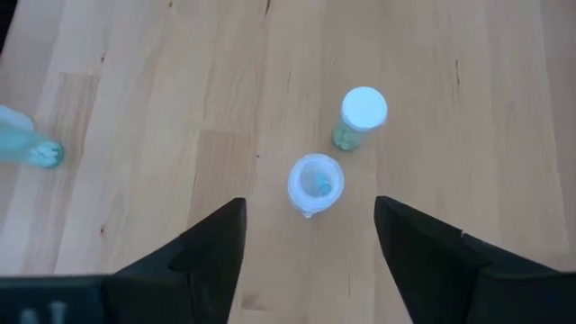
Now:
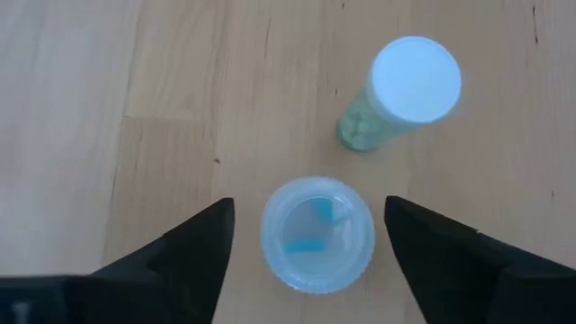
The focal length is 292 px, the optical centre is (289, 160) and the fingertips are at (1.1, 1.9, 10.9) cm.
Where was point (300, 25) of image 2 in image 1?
[308, 74]
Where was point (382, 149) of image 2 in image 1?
[358, 149]
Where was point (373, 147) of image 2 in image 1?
[353, 147]
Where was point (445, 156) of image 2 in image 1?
[399, 154]
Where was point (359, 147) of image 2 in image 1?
[345, 148]
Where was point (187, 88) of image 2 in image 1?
[239, 113]
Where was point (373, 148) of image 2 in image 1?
[353, 148]
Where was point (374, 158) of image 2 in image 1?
[356, 155]
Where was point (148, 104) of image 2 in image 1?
[216, 122]
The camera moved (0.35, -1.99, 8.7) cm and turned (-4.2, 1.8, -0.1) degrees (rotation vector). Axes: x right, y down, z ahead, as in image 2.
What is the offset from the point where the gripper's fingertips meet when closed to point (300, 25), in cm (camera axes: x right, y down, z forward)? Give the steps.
Same point in image 1: (308, 74)
Lens distortion: small
Without the rotation = (308, 74) rotated by (4.2, -1.8, 0.1) degrees = (299, 50)
Disparity in y = 50 - 25 = 25 px
Pixels from centre = 50 - 160 = -110 px
Depth = (focal length · move down - pixels from centre · move ahead) / disparity = (292 · (-1.99) - (-110) · 8.7) / 25 = (-581.08 - (-957)) / 25 = 375.92 / 25 = 15.0 cm
Right of the camera = (x - centre x) · depth / focal length = (300 - 289) · 15.0 / 292 = 0.6 cm
Down from the camera = (y - centre y) · depth / focal length = (25 - 160) · 15.0 / 292 = -6.9 cm
Offset = (right, down, depth) - fingertips = (0.6, -6.9, 15.0) - (1.1, 1.9, 10.9) = (-0.5, -8.8, 4.1) cm
Between the fingers? no
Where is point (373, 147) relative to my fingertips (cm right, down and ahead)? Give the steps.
Same point in image 1: (353, 147)
Lens distortion: small
Without the rotation = (353, 147) rotated by (4.2, -1.8, 0.1) degrees = (344, 126)
Disparity in x = 344 - 373 = -29 px
Pixels from centre = 344 - 289 = 55 px
Depth = (focal length · move right - pixels from centre · move ahead) / disparity = (292 · 0.35 - 55 · 8.7) / (-29) = (102.2 - 478.5) / (-29) = -376.3 / (-29) = 13.0 cm
Right of the camera = (x - centre x) · depth / focal length = (373 - 289) · 13.0 / 292 = 3.7 cm
Down from the camera = (y - centre y) · depth / focal length = (147 - 160) · 13.0 / 292 = -0.6 cm
Offset = (right, down, depth) - fingertips = (3.7, -0.6, 13.0) - (1.1, 1.9, 10.9) = (2.6, -2.5, 2.1) cm
Between the fingers? no
